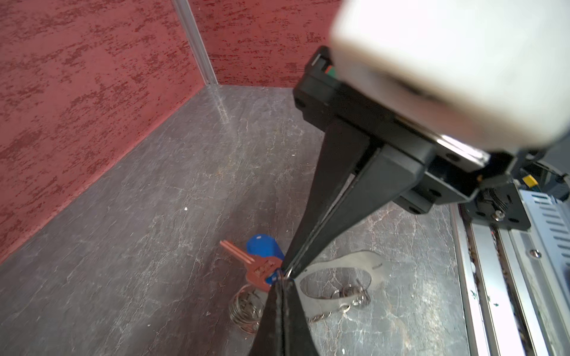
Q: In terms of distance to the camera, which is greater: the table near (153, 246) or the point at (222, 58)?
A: the point at (222, 58)
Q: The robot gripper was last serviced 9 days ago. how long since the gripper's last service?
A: 9 days
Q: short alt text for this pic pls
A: Robot gripper over small items on grey surface
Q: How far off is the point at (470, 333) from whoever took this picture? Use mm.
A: approx. 212 millimeters
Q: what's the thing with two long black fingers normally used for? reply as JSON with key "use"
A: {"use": "gripping and picking up objects"}
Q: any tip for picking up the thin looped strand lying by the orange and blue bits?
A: Lift it gently so it doesn't snag
